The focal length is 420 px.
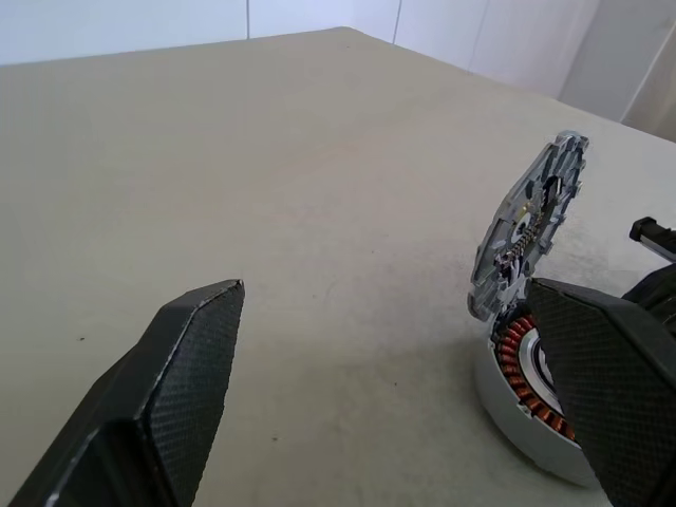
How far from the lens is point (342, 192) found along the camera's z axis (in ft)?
1.115

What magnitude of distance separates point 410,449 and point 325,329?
0.249 feet

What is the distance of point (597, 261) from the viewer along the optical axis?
0.304 meters

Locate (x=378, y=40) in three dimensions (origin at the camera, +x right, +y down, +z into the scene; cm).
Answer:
(7.9, -42.5, 80.8)

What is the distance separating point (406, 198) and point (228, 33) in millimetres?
490

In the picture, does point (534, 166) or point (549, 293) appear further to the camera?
point (534, 166)

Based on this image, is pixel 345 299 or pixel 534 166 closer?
pixel 534 166

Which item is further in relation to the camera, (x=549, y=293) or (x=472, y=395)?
(x=472, y=395)

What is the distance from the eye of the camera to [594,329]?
0.248 feet

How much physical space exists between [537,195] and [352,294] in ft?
0.417

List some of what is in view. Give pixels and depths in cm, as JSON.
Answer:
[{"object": "lid", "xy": [528, 226], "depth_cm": 16.3}]

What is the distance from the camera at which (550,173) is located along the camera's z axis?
15.1cm

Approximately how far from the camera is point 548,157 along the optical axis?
0.145 metres

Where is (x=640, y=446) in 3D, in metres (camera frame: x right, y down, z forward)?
(0.047, 0.030, 0.064)

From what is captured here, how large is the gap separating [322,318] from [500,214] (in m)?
0.119

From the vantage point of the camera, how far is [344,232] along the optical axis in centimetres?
29.8

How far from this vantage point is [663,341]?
66 mm

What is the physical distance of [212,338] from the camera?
8.1 cm
